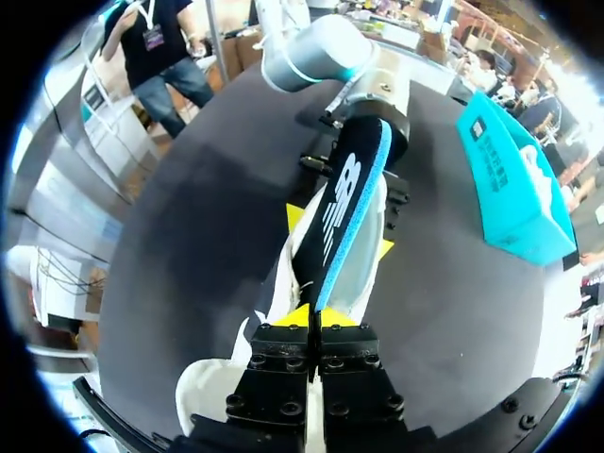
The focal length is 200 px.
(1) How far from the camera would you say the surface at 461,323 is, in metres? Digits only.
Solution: 0.215
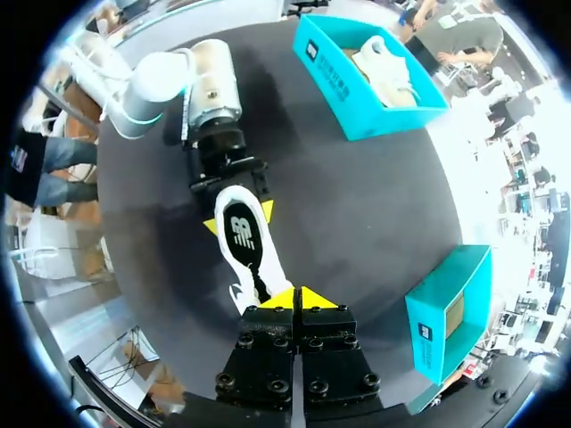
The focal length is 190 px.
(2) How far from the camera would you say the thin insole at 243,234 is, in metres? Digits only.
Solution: 0.301
